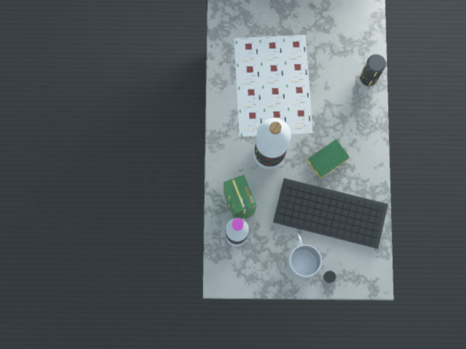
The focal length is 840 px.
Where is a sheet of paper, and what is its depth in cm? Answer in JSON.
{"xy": [272, 83], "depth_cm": 242.7}
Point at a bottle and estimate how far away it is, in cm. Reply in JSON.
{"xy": [271, 143], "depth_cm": 212.7}
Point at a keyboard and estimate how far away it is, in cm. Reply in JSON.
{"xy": [330, 213], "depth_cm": 233.7}
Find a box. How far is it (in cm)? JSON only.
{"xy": [239, 198], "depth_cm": 218.1}
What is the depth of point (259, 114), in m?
2.41
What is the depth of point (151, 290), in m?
3.11
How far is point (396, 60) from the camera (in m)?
3.29
